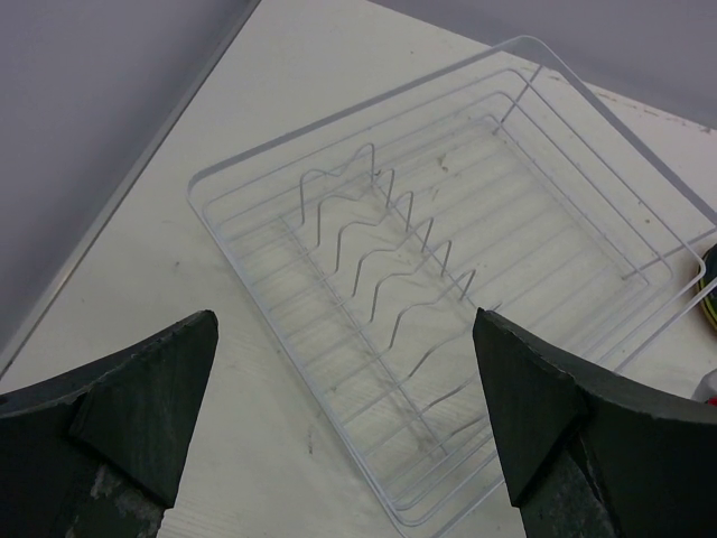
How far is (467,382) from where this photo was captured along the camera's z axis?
417 mm

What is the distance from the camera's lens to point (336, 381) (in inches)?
15.73

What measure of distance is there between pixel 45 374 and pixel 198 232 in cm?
18.0

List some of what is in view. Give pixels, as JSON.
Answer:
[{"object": "large silvery wire dish rack", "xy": [493, 224]}]

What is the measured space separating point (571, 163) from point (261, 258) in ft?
1.331

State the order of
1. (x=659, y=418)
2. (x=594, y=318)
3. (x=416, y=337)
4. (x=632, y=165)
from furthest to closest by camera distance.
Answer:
(x=632, y=165) → (x=594, y=318) → (x=416, y=337) → (x=659, y=418)

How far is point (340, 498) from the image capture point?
1.190ft

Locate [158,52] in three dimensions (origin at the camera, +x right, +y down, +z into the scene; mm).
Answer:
(-231, -246, 483)

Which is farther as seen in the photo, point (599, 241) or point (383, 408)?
point (599, 241)

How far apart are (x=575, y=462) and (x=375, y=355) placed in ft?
1.100

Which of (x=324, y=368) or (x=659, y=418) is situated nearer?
(x=659, y=418)

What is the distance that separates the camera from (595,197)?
21.20 inches

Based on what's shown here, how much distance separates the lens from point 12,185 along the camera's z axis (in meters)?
0.361

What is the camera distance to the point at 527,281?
1.554 ft

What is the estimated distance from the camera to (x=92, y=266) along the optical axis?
0.411 metres

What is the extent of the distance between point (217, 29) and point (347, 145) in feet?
0.826

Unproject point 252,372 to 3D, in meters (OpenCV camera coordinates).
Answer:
(-0.102, 0.090, 0.393)

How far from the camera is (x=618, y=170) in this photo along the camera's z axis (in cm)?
56.2
